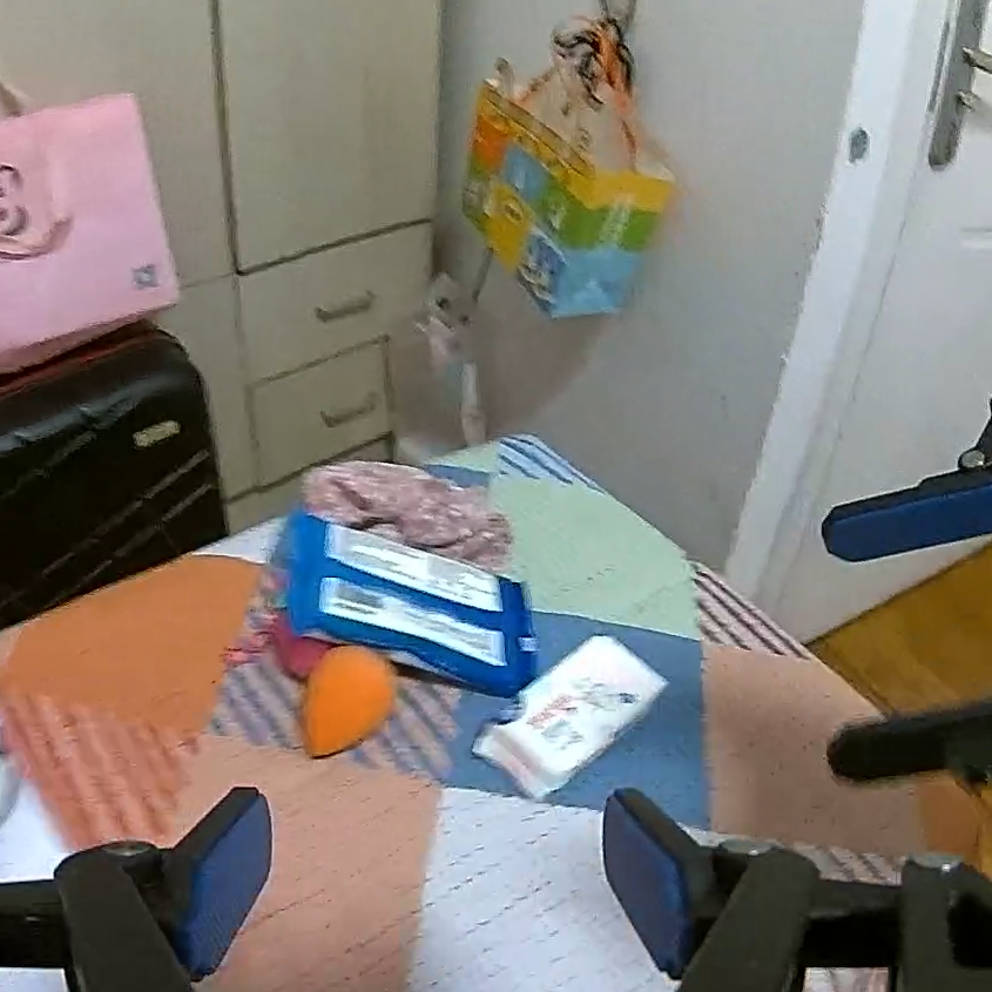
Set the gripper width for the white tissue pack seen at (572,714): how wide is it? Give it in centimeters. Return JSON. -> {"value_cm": 4.5}
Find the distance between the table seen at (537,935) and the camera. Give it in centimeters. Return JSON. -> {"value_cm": 33.3}
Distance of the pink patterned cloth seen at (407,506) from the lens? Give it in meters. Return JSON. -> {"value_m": 0.466}
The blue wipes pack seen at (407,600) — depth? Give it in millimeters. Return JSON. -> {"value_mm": 415}
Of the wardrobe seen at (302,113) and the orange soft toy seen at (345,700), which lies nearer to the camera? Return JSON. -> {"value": "orange soft toy"}
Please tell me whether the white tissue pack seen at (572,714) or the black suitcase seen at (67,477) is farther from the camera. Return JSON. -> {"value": "black suitcase"}
